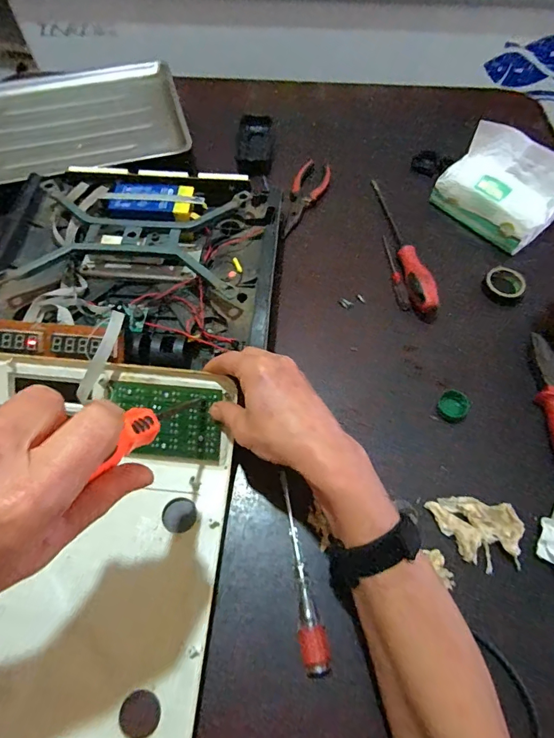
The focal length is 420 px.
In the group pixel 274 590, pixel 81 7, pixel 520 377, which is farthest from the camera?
pixel 81 7

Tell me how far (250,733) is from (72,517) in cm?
26.5

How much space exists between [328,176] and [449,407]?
0.386m

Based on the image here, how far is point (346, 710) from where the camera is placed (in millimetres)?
334

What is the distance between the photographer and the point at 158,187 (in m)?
0.538

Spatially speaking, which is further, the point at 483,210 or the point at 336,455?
the point at 483,210

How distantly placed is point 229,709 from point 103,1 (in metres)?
1.437

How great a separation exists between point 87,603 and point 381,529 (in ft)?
0.857

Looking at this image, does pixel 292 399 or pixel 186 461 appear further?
pixel 186 461

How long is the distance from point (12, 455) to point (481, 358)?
18.47 inches

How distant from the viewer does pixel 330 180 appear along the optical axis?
621 mm

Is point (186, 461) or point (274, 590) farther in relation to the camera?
point (186, 461)

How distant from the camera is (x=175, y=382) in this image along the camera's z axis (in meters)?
0.409

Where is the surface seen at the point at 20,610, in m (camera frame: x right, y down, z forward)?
(-0.218, 0.205, 0.357)

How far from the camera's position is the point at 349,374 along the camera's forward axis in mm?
491

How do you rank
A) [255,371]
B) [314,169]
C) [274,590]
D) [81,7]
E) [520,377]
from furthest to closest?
[81,7] > [314,169] > [520,377] > [274,590] > [255,371]

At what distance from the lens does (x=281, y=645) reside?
1.175 feet

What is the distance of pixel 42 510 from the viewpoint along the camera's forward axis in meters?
0.160

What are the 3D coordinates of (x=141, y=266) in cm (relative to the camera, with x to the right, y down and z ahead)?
(-16.4, -12.4, 50.7)

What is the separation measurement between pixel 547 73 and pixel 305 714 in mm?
1448

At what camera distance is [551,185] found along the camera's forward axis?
0.522 metres

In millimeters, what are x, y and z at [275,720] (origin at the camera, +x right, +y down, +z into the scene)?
(-1, 280, 335)

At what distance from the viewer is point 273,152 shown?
2.137 ft
